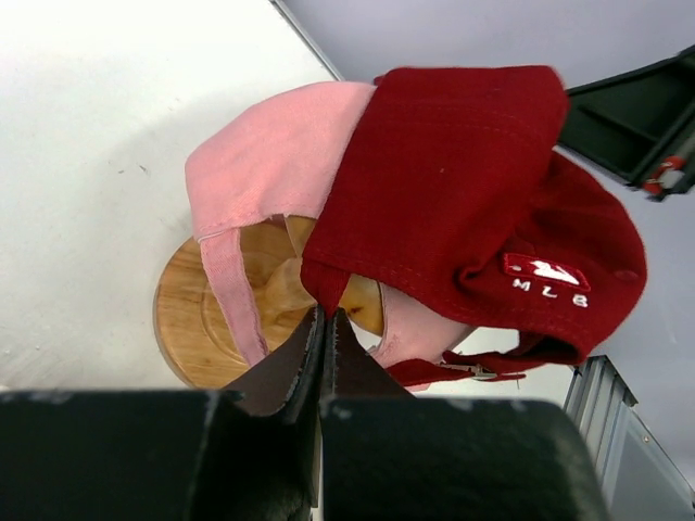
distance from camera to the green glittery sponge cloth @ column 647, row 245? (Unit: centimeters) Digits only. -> Not found.
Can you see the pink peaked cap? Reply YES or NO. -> YES.
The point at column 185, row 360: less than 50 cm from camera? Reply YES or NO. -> YES.
